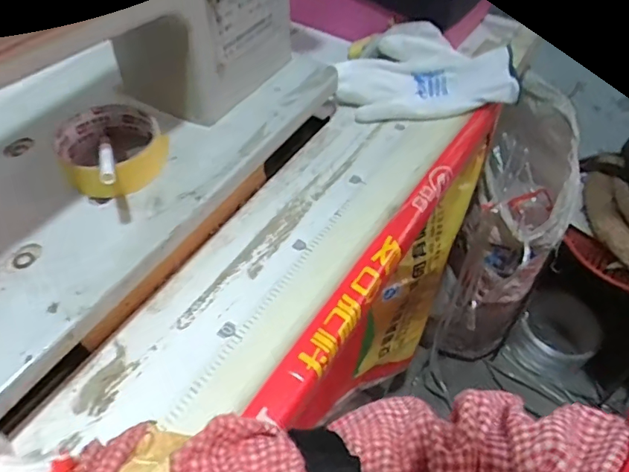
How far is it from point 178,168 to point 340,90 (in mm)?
239

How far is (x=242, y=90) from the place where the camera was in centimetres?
48.0

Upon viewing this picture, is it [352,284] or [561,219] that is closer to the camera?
[352,284]

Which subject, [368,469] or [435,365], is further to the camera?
[435,365]

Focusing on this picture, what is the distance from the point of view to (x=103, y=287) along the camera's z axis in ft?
1.121

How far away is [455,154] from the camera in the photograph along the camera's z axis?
1.733ft

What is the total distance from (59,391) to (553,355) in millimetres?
1118

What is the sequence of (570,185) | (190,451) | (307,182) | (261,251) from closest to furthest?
(190,451) → (261,251) → (307,182) → (570,185)

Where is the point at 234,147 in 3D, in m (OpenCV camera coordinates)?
(-0.070, -0.077, 0.440)

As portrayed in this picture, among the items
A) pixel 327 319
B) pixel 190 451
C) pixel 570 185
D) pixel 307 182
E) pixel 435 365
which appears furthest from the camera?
pixel 435 365

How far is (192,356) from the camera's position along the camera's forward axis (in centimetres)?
37.1

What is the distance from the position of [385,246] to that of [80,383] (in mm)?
260

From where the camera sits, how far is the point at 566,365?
1.183 metres

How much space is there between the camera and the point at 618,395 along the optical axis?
1.108 metres

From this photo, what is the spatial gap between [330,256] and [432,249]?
31.5 centimetres

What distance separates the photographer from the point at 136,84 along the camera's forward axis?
1.585 ft

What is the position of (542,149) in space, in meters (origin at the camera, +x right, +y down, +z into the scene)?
(0.367, -0.140, 0.817)

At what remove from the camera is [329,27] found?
27.09 inches

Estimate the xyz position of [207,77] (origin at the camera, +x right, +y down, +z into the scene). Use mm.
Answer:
(-91, -135, 432)

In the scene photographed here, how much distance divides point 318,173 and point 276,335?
0.191 metres

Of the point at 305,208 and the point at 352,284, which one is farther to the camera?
the point at 305,208

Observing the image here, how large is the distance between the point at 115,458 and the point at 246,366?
0.540ft

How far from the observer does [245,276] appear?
42.0 centimetres
